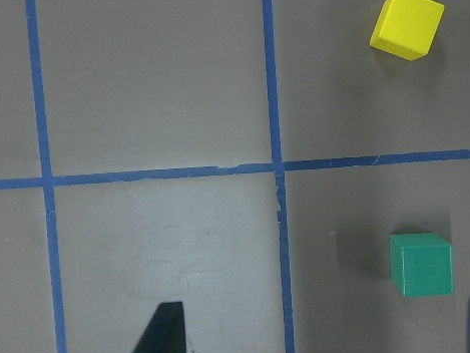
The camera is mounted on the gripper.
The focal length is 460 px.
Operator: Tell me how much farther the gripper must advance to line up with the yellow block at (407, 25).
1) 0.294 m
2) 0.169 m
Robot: 1
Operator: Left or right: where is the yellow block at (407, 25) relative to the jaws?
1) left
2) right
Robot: 2
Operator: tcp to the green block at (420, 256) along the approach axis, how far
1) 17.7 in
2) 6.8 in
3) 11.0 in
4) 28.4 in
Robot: 3
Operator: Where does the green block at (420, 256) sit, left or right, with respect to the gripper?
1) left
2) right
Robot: 2
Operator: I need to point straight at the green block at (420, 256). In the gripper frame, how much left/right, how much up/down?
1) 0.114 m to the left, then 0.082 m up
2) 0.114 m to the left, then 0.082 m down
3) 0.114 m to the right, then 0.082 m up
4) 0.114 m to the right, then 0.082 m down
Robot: 4
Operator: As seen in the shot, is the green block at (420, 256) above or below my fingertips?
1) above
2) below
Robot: 1
